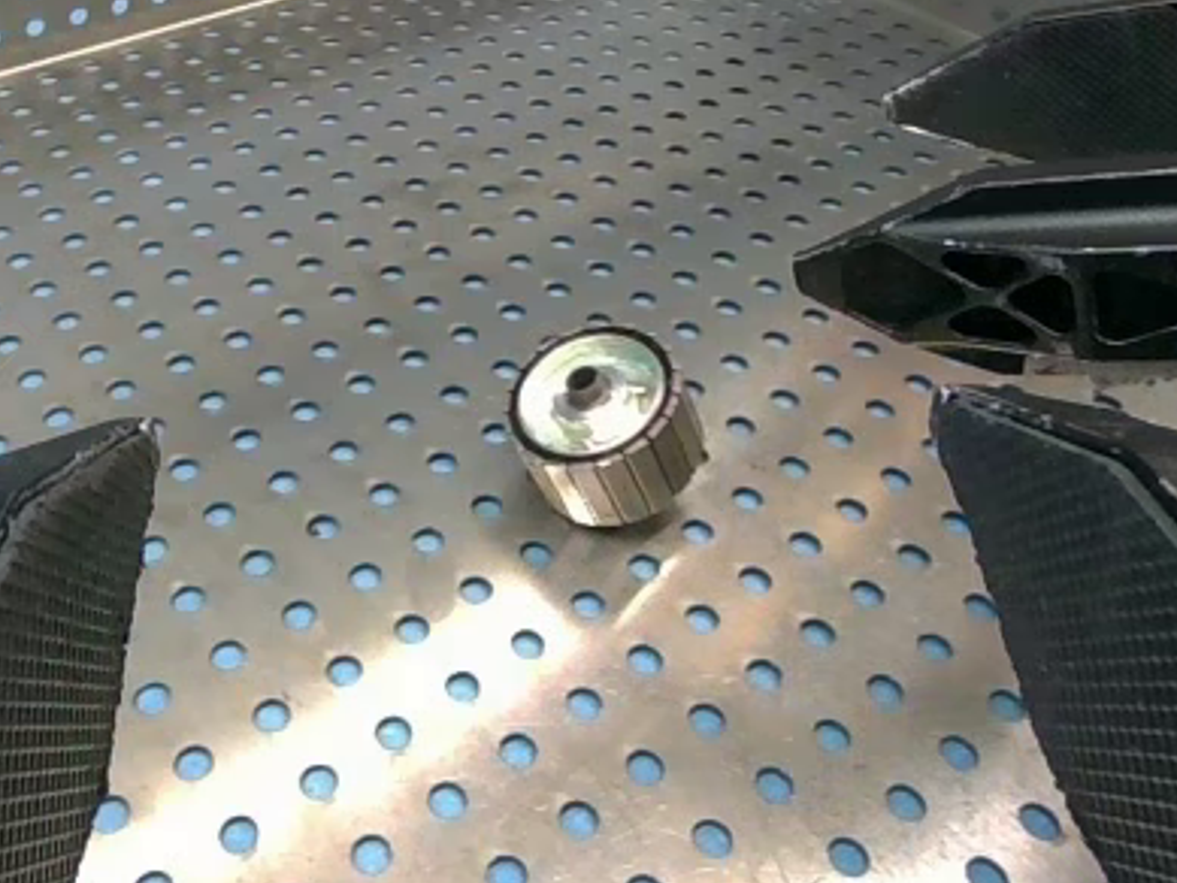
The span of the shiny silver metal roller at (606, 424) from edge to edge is 1.4 inches.
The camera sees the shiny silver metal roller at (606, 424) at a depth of 9.9 inches.
